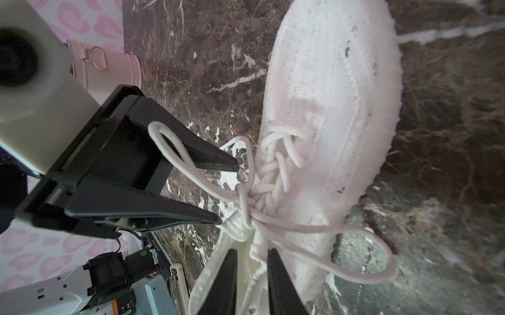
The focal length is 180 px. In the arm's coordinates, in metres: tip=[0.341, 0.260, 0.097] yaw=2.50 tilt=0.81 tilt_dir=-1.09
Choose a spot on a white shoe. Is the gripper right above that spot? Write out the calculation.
White shoe: pixel (332, 104)
Going straight down, the gripper lands at: (271, 243)
Error right in the picture ≈ 0.018 m
Error up in the picture ≈ 0.080 m
Picture right, in the arm's axes = (cos(yaw), sin(yaw)) = (cos(2.50), sin(2.50)) = (-0.801, 0.598)
Picture up, in the arm's axes = (-sin(yaw), cos(yaw)) = (-0.598, -0.801)
Move = error right × picture right + error up × picture up = 0.018 × (-0.801, 0.598) + 0.080 × (-0.598, -0.801) = (-0.062, -0.053) m
Target = tip + move = (0.341, 0.260) + (-0.062, -0.053) = (0.279, 0.207) m
Length of the move = √((-0.062)² + (-0.053)²) = 0.082 m
Lined up (within 0.02 m)? 0.082 ≥ 0.02, so no
